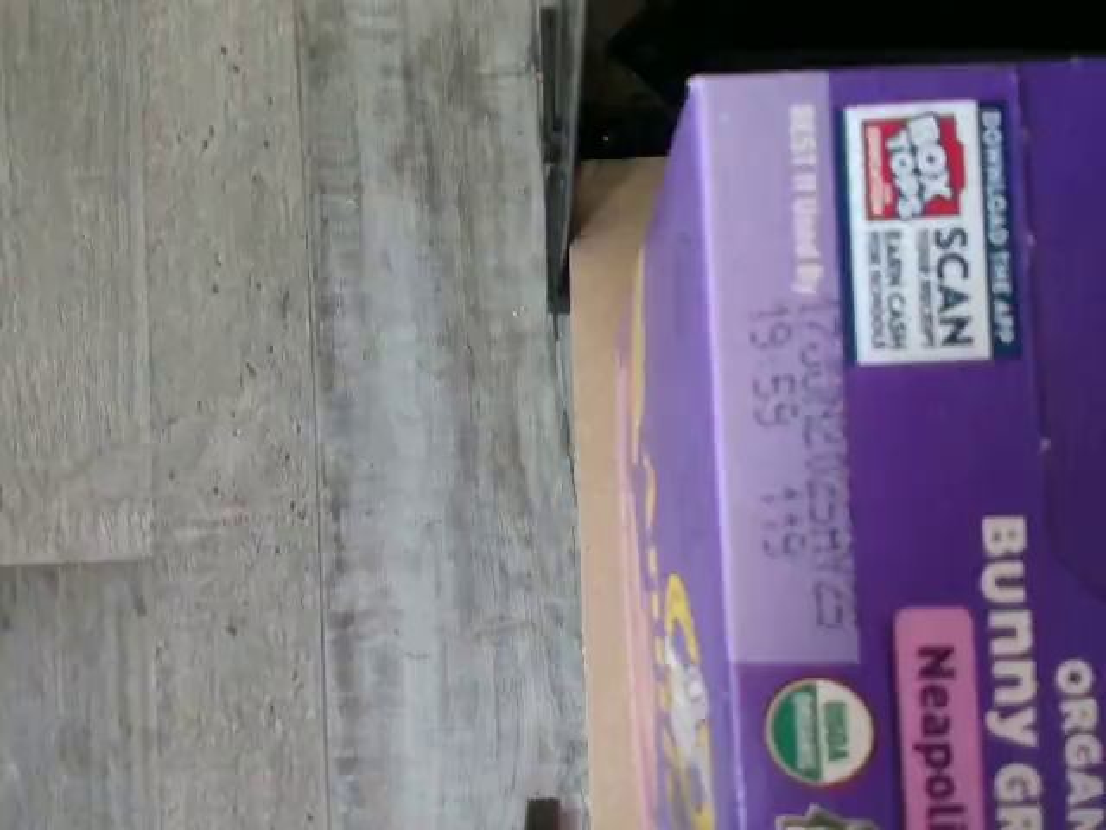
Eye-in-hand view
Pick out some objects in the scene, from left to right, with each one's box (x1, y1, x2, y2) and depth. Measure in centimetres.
- brown cardboard box: [570, 159, 664, 830], 30.4 cm
- purple cardboard box: [622, 61, 1106, 830], 9.9 cm

